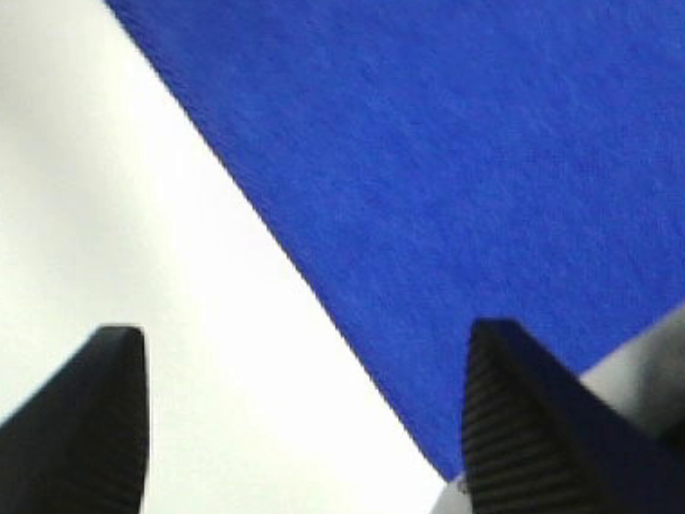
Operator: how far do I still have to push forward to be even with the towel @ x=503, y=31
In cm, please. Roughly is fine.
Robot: approximately 15 centimeters
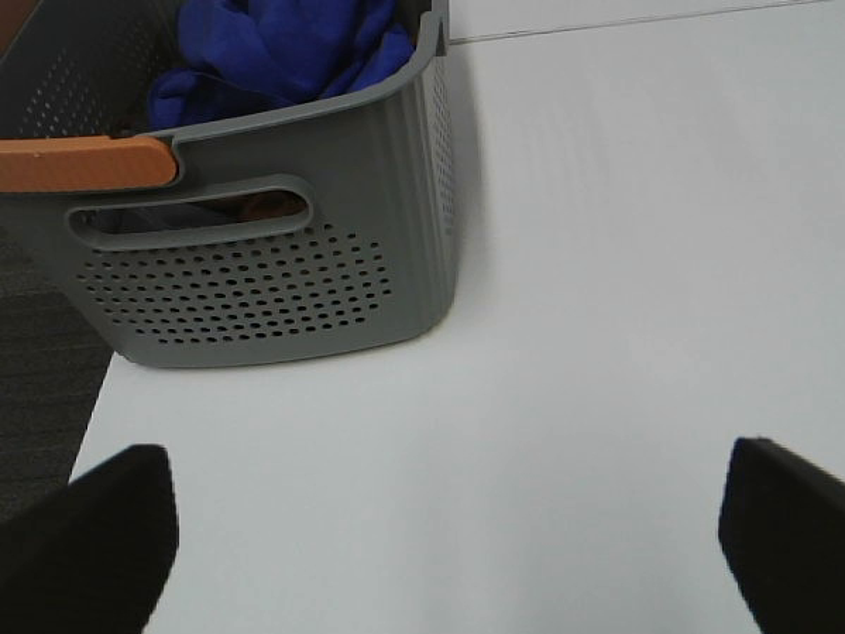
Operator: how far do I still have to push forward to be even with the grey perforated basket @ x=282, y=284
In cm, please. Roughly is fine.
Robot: approximately 27 centimeters
